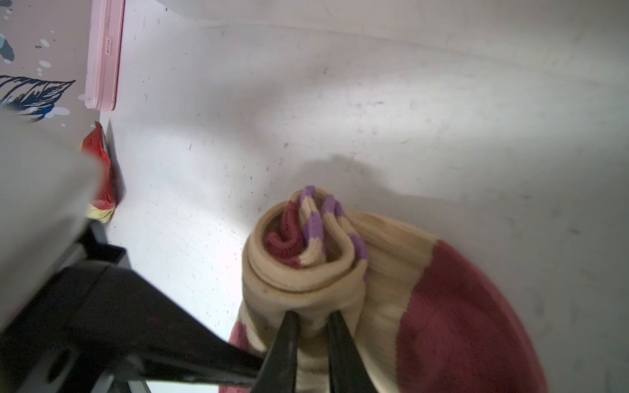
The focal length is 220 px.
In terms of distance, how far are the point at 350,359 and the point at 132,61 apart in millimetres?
486

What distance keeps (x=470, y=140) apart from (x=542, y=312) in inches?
2.38

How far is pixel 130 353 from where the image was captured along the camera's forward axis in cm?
7.7

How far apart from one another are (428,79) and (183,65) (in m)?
0.251

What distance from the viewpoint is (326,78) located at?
123 mm

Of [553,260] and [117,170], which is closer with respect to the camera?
[553,260]

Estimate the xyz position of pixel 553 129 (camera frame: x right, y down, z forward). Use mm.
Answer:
(78, -20, 71)

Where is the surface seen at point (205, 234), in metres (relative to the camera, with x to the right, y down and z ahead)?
(-0.096, 0.035, 0.198)

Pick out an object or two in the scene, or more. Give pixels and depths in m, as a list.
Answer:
- table (408,102): 0.097 m

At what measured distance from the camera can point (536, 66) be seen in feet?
0.241

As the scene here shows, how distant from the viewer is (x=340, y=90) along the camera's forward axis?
117 mm

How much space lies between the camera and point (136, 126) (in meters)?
0.330

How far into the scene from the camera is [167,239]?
245 mm

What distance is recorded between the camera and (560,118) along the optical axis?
0.232 ft

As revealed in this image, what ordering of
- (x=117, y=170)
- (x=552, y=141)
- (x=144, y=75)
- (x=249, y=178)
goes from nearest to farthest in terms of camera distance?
(x=552, y=141)
(x=249, y=178)
(x=144, y=75)
(x=117, y=170)

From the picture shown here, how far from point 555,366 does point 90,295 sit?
0.514 feet

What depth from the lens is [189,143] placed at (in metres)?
0.220

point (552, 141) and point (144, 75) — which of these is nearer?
point (552, 141)
